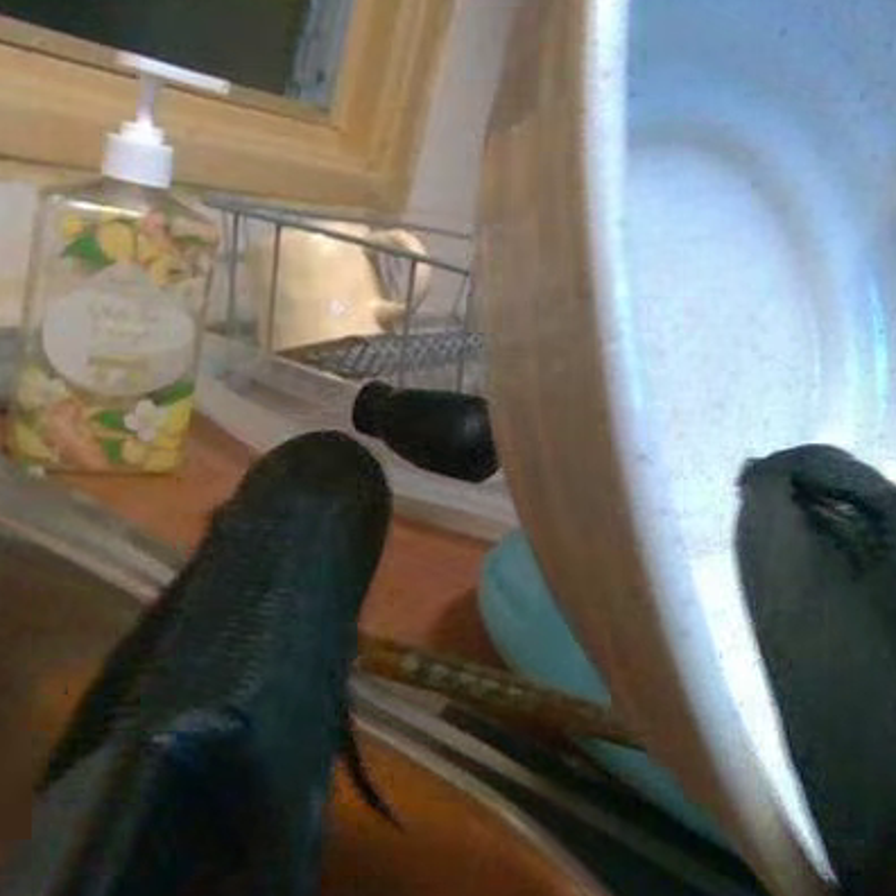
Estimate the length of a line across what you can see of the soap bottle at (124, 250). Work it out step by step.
Real size ~ 17.3 cm
Opposite edges: (90, 468), (152, 79)
Apparent size = sqrt((152 - 90)**2 + (468 - 79)**2) = 394 px
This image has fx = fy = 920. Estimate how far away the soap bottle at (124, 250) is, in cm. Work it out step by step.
Distance from the camera = focal length * real size / apparent size = 920 * 17.3 / 394 = 40.4 cm
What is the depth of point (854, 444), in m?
0.170
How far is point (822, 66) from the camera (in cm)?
16.3
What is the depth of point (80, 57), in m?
0.548
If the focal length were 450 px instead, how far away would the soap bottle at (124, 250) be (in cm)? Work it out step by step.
Distance from the camera = focal length * real size / apparent size = 450 * 17.3 / 394 = 19.8 cm
